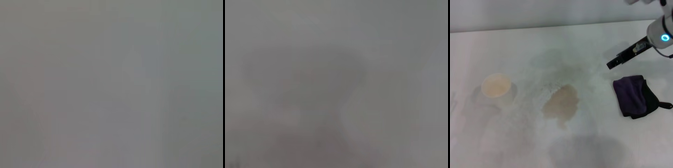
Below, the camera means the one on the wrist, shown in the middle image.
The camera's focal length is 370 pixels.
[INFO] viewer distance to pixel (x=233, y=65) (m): 0.355
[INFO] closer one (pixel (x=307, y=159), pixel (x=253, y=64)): pixel (x=307, y=159)
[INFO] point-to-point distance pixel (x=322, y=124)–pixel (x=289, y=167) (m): 0.043
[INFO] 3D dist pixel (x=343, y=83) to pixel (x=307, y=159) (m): 0.076
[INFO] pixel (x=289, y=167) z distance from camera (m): 0.293
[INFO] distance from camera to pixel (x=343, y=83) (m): 0.331
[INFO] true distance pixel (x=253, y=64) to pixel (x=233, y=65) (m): 0.018
